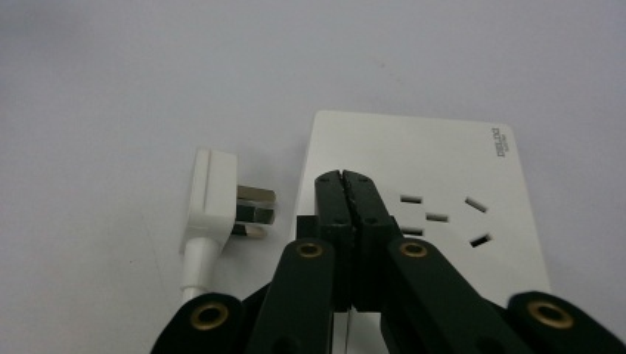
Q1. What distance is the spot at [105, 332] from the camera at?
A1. About 0.121 m

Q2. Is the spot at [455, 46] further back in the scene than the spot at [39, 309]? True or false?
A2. True

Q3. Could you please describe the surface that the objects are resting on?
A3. A plain, pale surface

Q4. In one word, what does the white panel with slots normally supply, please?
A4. Electricity

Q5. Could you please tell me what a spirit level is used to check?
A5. Whether a surface is level

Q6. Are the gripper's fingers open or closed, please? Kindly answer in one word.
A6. Closed

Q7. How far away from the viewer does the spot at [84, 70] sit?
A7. About 0.205 m

